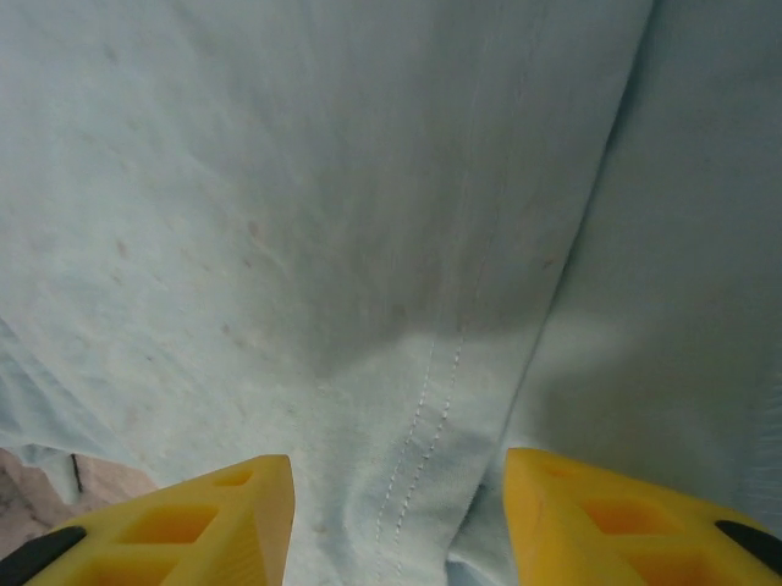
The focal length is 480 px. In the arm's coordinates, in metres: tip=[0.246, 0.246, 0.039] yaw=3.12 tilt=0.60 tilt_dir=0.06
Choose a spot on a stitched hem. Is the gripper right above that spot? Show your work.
Stitched hem: pixel (428, 415)
Going straight down, the gripper lands at: (436, 427)
Error right in the picture ≈ -0.003 m
Error up in the picture ≈ 0.002 m
Picture right, in the arm's axes = (cos(yaw), sin(yaw)) = (cos(3.12), sin(3.12)) = (-1.000, 0.022)
Picture up, in the arm's axes = (-sin(yaw), cos(yaw)) = (-0.022, -1.000)
Move = error right × picture right + error up × picture up = -0.003 × (-1.000, 0.022) + 0.002 × (-0.022, -1.000) = (0.003, -0.002) m
Target = tip + move = (0.246, 0.246) + (0.003, -0.002) = (0.249, 0.244) m
Length of the move = √(0.003² + (-0.002)²) = 0.004 m
Lined up (within 0.02 m)? 0.004 < 0.02, so yes
